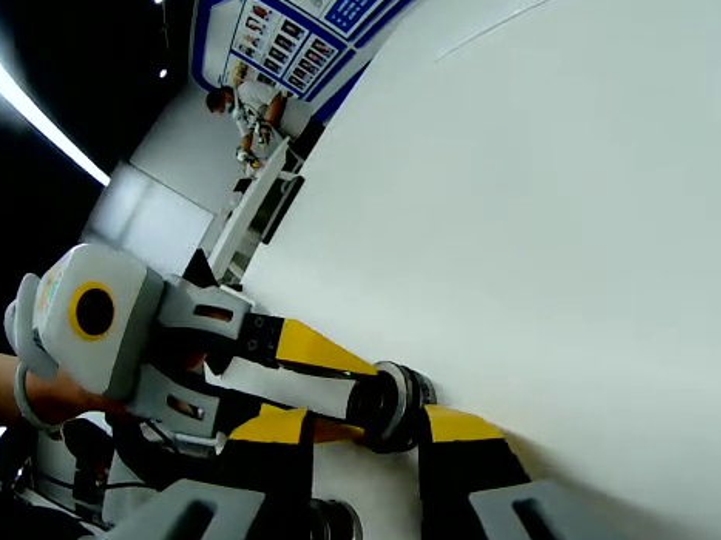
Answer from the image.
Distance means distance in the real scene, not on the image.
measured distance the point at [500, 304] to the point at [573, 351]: 42 millimetres
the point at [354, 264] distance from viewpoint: 266 millimetres
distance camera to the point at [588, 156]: 119 millimetres
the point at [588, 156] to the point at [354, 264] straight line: 191 millimetres
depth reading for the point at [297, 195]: 617 millimetres
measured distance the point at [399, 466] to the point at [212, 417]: 88 millimetres
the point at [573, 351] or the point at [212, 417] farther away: the point at [212, 417]
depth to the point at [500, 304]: 131 millimetres
